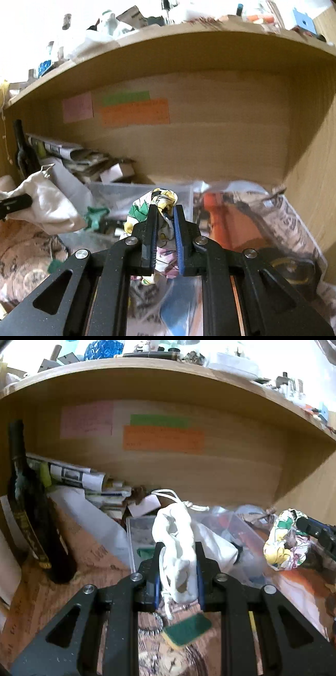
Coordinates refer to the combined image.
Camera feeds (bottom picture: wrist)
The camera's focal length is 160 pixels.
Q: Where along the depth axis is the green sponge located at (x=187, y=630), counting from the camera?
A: 6.5 in
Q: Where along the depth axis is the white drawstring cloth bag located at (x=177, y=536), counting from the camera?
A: 4.7 in
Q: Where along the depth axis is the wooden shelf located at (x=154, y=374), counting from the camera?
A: 5.6 in
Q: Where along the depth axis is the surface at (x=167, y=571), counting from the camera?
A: 3.6 in
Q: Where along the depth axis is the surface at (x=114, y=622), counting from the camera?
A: 1.8 in
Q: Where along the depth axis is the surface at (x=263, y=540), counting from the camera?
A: 10.7 in
